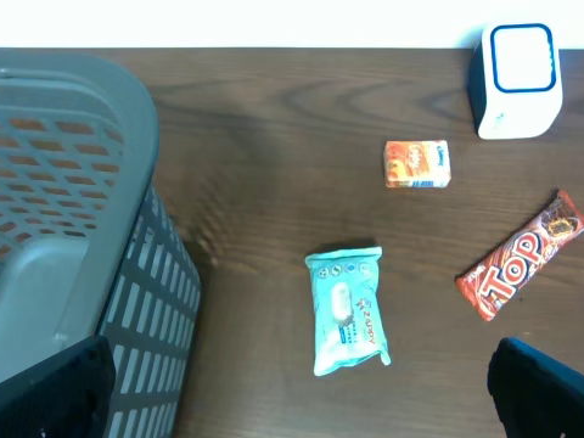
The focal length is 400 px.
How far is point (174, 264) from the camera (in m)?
0.325
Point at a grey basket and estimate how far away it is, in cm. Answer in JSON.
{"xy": [48, 260], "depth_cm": 47.0}
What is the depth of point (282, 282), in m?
0.454
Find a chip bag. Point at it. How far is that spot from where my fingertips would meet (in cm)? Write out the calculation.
Where the fingertips would meet: at (293, 359), depth ≈ 9.5 cm
Chip bag: at (351, 341), depth ≈ 39.2 cm
Ahead = object depth − fingertip depth = 39.2 − 9.5 = 29.7 cm
Right of the fingertips ≈ 5.4 cm
Down from the fingertips ≈ 8.7 cm
Total distance = √(ahead² + right² + down²) = √(29.7² + 5.4² + 8.7²) = 31.4 cm
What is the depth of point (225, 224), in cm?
48.7
